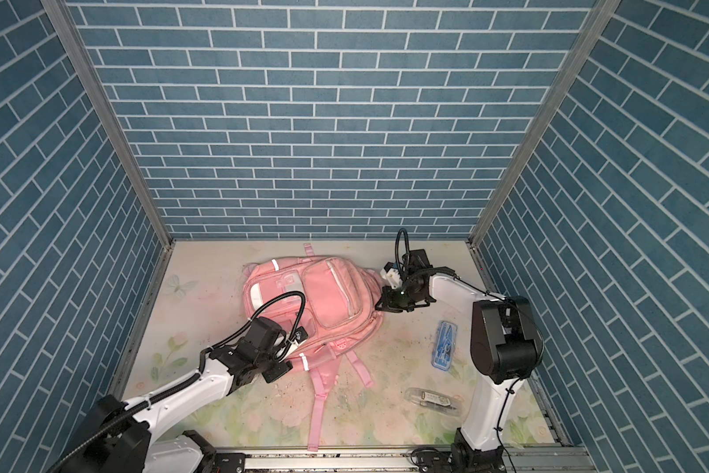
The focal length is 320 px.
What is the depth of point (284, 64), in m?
0.811
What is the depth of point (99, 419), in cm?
42.8
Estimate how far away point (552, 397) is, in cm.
89.7
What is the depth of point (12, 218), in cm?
61.4
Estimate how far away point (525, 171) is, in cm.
100.5
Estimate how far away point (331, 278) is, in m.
0.991
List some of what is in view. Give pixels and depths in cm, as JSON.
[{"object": "clear plastic pencil case", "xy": [448, 404], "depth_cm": 83.7}]
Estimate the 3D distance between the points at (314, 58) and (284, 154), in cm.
27.4
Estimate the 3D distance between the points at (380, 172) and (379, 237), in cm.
29.2
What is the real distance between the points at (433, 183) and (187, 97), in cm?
79.4
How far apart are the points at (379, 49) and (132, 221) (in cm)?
87.1
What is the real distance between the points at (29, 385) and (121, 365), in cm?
31.9
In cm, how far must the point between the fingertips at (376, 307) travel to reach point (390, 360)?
16.0
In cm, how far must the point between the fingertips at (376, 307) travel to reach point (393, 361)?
16.5
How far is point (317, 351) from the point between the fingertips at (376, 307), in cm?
23.4
